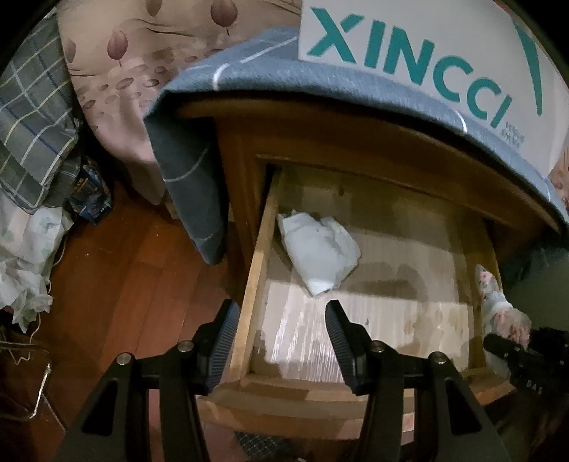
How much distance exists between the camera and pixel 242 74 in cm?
7.7

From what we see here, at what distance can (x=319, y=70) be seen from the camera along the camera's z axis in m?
0.077

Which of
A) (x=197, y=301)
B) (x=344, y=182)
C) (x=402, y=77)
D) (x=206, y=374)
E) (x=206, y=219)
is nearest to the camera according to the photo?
(x=206, y=374)

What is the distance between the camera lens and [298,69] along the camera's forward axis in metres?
0.077

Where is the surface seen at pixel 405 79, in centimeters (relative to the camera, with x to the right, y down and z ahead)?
(8.2, -10.9, 9.6)

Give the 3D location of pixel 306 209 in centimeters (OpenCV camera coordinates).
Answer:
(3.7, -5.1, 31.8)

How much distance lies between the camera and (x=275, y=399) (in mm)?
130

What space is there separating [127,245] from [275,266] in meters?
0.554

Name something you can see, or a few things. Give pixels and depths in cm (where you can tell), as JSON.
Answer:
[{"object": "white XINCCI box", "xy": [409, 53]}, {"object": "crumpled white garment", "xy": [320, 249], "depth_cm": 24.6}, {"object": "wooden floor", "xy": [142, 291], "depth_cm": 49.8}, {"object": "wooden drawer", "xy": [254, 263], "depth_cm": 20.3}, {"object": "blue checked cloth", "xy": [199, 199], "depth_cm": 20.7}]

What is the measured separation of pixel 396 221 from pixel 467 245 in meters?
0.155

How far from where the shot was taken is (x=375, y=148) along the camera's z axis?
5.68 inches

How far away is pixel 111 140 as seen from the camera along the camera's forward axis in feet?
1.266

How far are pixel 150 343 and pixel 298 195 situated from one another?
1.614 feet

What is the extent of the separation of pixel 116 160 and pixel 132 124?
0.241 m

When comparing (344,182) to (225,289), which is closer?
(344,182)

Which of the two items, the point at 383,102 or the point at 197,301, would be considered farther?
the point at 197,301

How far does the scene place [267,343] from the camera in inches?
9.05

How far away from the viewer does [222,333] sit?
8.7 cm
